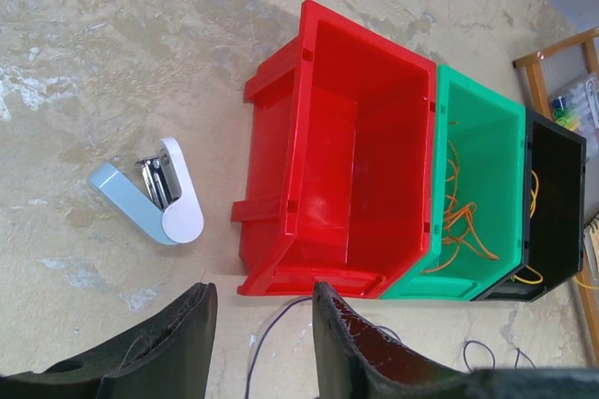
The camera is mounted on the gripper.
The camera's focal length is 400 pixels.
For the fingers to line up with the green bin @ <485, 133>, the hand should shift 7.8 inches to the right.
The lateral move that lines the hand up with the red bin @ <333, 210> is 2.0 inches to the right.
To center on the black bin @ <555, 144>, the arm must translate right.
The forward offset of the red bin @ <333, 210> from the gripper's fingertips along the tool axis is 6.0 inches.
